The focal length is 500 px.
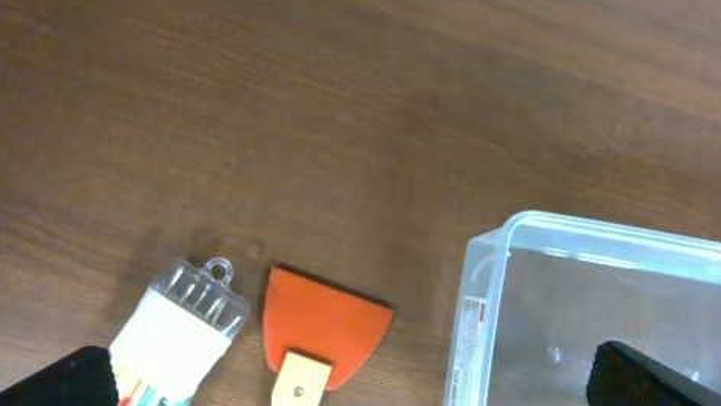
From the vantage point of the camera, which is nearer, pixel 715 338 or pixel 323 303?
pixel 323 303

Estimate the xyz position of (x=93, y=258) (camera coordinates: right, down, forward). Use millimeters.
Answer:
(-196, 41, 365)

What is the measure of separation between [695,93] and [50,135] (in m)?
0.542

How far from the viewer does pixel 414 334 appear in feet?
1.272

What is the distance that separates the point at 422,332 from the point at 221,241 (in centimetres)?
16.8

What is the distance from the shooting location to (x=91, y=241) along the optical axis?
36.7cm

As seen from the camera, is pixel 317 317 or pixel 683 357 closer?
pixel 317 317

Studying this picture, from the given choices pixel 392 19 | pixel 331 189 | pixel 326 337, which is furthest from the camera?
pixel 392 19

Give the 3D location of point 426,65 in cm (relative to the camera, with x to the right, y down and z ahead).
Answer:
(5.5, -11.5, 41.7)

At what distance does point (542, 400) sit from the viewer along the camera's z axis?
39.4cm

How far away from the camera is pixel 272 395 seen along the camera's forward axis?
0.354m

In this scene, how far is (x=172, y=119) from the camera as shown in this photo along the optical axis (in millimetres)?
386

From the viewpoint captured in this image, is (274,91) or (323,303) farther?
(274,91)

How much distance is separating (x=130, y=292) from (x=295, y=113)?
18.3 centimetres

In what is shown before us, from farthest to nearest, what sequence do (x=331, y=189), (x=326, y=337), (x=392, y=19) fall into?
(x=392, y=19), (x=331, y=189), (x=326, y=337)

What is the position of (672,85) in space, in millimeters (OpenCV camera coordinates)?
(279, -105, 445)

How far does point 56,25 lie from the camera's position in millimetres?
384

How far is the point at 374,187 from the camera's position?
0.398m

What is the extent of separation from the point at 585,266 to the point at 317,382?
235mm

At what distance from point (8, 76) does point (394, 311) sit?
34.4cm

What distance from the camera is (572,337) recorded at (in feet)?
1.324

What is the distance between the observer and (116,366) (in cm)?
33.6

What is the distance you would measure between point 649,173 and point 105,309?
45.1 cm
